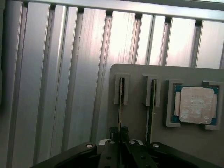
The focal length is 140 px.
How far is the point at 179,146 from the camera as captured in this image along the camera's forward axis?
6.96 inches

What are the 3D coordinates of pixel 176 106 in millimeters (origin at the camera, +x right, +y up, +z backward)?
(78, -26, -166)

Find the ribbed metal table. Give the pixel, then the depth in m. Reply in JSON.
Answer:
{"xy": [69, 70], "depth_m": 0.191}

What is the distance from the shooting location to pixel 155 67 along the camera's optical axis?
0.585 feet

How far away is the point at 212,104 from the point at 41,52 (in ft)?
0.762

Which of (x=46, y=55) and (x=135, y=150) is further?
(x=46, y=55)

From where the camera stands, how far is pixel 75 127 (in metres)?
0.193

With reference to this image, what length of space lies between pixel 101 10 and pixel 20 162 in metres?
0.245

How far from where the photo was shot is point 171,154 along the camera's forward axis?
0.085 m

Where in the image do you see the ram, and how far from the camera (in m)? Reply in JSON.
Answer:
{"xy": [121, 101], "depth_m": 0.162}

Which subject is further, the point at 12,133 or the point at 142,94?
the point at 12,133

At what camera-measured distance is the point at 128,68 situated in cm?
18.0

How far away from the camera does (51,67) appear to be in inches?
7.59

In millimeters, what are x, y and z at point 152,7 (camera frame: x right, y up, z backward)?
(55, 105, -184)

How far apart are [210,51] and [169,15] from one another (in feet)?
0.238

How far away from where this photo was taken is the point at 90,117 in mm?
191

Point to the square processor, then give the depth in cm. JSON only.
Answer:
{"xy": [196, 105], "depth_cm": 16.3}

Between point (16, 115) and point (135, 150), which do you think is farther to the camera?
point (16, 115)

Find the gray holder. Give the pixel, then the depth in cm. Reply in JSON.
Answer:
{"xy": [135, 115], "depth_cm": 17.8}

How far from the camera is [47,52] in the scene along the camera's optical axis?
0.193 m
